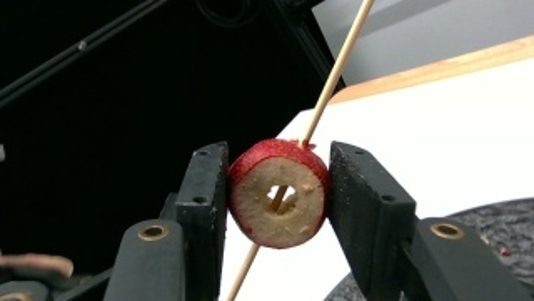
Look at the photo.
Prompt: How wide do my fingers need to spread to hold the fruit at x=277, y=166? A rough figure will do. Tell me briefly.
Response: Something like 0.02 meters.

